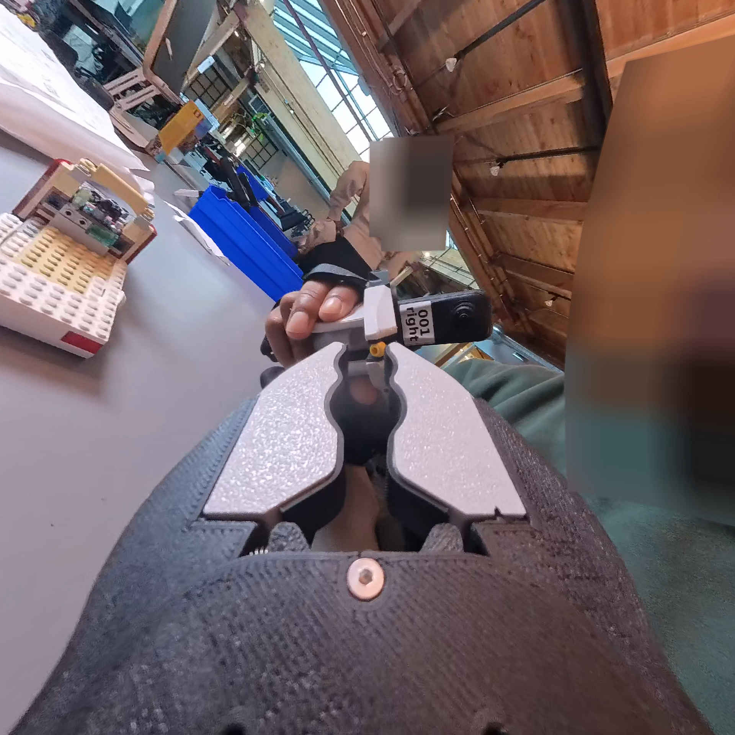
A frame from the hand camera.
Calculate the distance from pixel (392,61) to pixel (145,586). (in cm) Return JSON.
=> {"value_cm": 592.5}
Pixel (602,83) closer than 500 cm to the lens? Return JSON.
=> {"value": true}
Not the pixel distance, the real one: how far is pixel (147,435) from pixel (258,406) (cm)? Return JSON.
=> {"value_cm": 13.7}
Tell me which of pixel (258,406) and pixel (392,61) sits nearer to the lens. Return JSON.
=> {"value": "pixel (258,406)"}
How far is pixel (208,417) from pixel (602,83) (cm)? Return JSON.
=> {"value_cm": 322.2}
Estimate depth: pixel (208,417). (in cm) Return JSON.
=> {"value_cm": 23.6}
